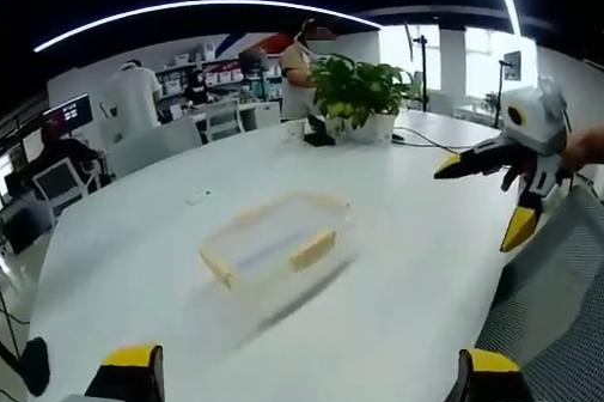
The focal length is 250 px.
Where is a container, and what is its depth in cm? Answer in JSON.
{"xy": [291, 266], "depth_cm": 24.5}
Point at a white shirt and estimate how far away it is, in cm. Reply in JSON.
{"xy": [132, 86], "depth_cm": 163.7}
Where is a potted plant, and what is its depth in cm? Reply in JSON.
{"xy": [360, 96], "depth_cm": 73.8}
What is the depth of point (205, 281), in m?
0.318
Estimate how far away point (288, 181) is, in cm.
58.8
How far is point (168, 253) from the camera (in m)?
0.377
